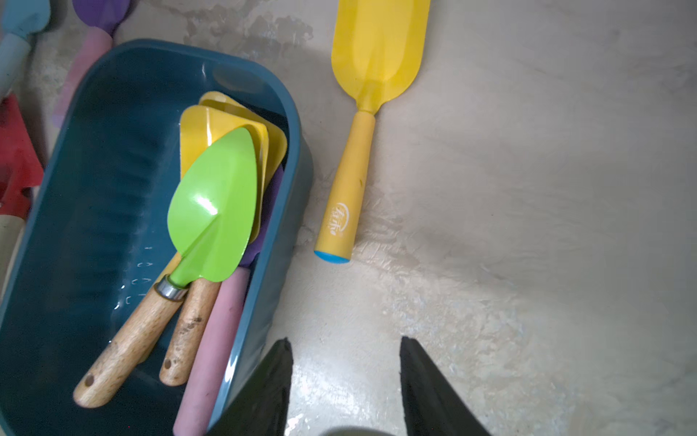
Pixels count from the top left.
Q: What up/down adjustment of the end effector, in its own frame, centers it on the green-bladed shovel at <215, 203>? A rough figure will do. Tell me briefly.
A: Around 0.02m up, I think.
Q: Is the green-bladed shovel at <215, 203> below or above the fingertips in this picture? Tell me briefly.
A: In the picture, the green-bladed shovel at <215, 203> is above the fingertips.
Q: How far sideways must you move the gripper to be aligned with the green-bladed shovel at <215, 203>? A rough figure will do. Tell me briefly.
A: 0.09m left, approximately.
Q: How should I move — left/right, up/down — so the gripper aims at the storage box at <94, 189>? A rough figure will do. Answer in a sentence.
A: It needs 0.19m left and 0.02m up.
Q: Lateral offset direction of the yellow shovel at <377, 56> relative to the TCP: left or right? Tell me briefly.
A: Right, no doubt.
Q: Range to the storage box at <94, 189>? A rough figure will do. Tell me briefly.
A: Close to 0.18m.
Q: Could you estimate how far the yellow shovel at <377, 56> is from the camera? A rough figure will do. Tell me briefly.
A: Estimated at 0.19m.
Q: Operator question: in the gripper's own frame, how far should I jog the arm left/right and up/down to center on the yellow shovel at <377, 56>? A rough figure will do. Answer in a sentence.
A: It's 0.02m right and 0.11m up.
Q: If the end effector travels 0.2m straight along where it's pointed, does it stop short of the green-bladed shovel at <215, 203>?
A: no
